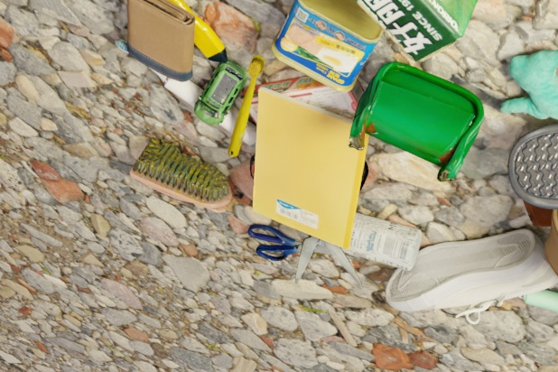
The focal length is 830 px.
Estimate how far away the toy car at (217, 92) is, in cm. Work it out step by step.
Edge pixels: (237, 64), (204, 122)
True size across the line of sight: about 8.3 cm
Apparent size = sqrt((237 - 204)^2 + (122 - 64)^2) = 67 px
Depth = focal length * true size / apparent size = 830 * 8.3 / 67 = 102.8 cm
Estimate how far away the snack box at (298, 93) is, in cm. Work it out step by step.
Edge pixels: (252, 102), (356, 99)
True size across the line of sight: about 12.6 cm
Apparent size = sqrt((356 - 252)^2 + (102 - 99)^2) = 104 px
Depth = focal length * true size / apparent size = 830 * 12.6 / 104 = 100.6 cm
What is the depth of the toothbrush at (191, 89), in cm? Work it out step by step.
Edge pixels: (116, 45), (255, 137)
True size across the line of sight: about 21.4 cm
Apparent size = sqrt((255 - 116)^2 + (137 - 45)^2) = 167 px
Depth = focal length * true size / apparent size = 830 * 21.4 / 167 = 106.4 cm
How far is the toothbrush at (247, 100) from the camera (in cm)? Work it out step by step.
Edge pixels: (259, 55), (230, 156)
True size across the line of sight: about 12.9 cm
Apparent size = sqrt((259 - 230)^2 + (156 - 55)^2) = 105 px
Depth = focal length * true size / apparent size = 830 * 12.9 / 105 = 102.0 cm
